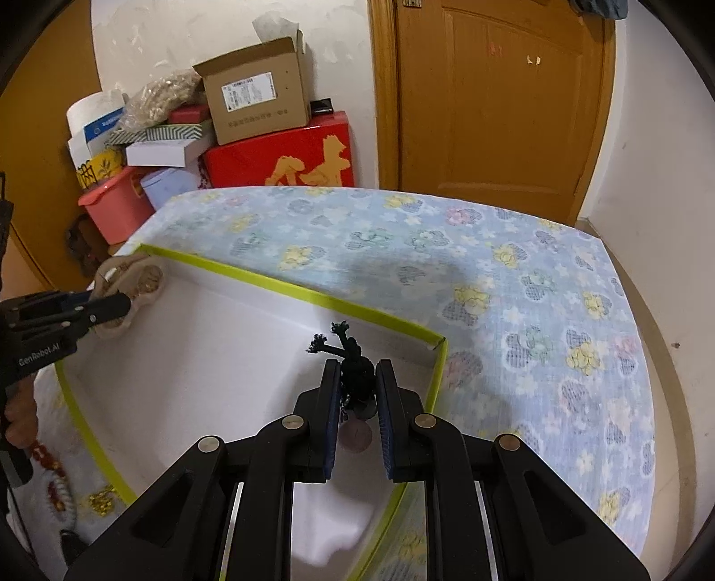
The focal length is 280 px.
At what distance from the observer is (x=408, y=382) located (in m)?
0.138

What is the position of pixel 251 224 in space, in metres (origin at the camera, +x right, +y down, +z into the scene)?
(-0.104, -0.075, 0.253)

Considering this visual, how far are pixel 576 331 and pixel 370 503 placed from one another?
17.2cm

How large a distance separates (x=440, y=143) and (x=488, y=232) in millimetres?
675

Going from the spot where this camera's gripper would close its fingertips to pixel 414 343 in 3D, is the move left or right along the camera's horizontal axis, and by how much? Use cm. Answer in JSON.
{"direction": "right", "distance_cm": 2.8}

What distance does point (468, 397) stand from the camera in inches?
5.23

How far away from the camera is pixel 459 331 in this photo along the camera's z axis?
159 mm

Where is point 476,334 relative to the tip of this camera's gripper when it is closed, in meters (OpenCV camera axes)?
(0.073, -0.015, 0.028)

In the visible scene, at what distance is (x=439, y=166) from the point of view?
786mm

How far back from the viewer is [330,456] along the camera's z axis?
0.231 feet

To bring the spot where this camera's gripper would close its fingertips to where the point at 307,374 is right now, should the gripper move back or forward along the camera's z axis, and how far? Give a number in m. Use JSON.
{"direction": "forward", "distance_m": 0.018}

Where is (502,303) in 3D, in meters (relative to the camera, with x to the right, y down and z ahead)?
(0.100, 0.003, 0.170)

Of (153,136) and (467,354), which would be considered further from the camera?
(153,136)

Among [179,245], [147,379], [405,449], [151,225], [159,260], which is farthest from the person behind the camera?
[151,225]

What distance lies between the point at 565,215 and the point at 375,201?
3.776 feet

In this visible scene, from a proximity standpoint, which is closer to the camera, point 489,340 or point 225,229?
point 489,340

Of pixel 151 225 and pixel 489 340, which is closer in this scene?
pixel 489 340

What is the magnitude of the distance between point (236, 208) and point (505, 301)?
28.5 cm

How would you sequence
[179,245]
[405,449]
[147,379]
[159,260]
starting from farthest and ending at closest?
[179,245] → [159,260] → [147,379] → [405,449]

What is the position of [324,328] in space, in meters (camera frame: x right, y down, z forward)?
(-0.019, 0.017, 0.159)

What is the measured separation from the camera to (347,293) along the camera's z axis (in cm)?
18.6

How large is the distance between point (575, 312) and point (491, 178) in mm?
843

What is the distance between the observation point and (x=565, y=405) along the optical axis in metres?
0.118

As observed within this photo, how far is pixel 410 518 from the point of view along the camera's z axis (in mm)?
96

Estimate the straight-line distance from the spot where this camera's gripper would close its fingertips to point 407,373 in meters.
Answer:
0.029

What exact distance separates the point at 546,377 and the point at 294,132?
691mm

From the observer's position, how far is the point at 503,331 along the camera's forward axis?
0.512 feet
